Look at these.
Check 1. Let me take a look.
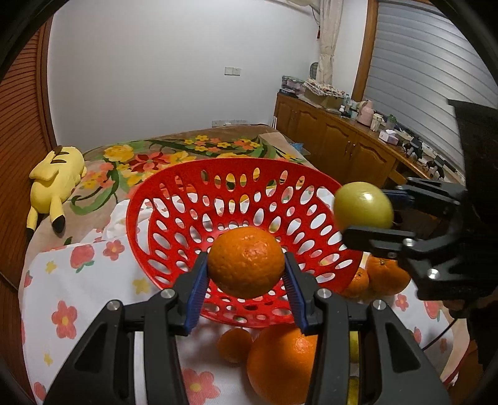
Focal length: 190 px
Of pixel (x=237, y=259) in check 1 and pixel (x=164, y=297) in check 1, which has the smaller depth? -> pixel (x=164, y=297) in check 1
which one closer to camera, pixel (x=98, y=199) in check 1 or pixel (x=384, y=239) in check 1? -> pixel (x=384, y=239) in check 1
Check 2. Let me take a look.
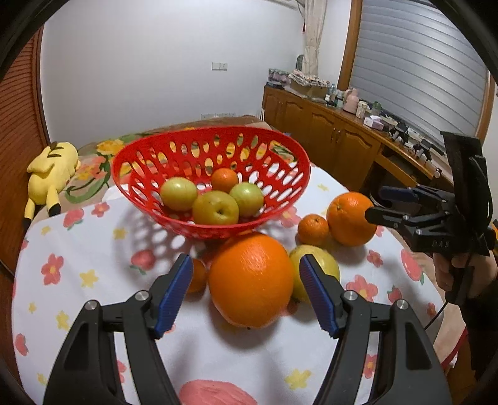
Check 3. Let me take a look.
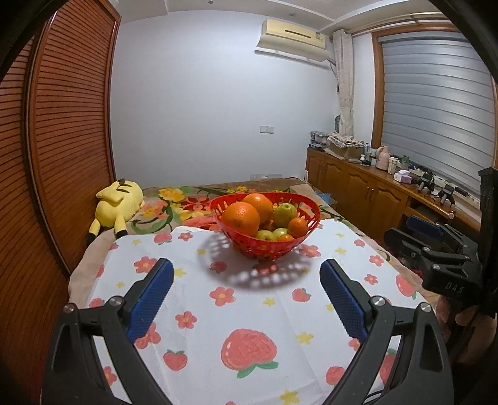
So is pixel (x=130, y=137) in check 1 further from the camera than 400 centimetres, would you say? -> no
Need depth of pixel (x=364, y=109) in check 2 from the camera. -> 127.2 centimetres
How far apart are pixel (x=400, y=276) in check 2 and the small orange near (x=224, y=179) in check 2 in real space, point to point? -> 33.7 centimetres
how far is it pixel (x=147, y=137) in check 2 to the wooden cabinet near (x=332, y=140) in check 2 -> 150.6 centimetres
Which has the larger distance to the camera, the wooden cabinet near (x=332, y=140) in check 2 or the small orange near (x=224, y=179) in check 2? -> the wooden cabinet
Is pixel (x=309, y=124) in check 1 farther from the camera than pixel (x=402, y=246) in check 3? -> yes
